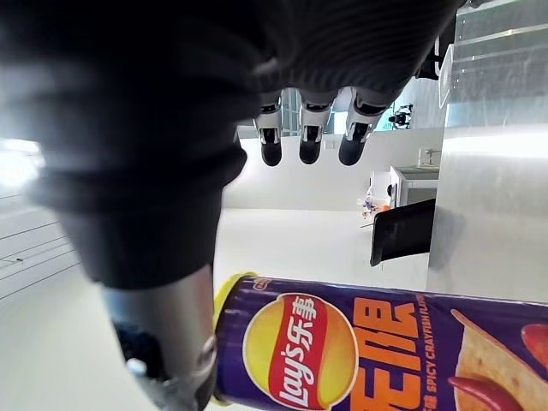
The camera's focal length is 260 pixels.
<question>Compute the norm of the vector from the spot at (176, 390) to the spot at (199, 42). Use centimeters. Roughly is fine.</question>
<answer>9</answer>
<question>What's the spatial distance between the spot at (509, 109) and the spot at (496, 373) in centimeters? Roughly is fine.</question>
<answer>32</answer>
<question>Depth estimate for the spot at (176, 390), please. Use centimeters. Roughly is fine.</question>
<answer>7</answer>
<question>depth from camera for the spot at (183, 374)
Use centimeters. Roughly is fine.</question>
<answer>7</answer>
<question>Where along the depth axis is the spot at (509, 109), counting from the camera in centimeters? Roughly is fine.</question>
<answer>27</answer>
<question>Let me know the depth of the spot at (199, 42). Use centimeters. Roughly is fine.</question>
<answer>4</answer>
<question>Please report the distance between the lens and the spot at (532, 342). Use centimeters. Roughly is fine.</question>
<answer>8</answer>
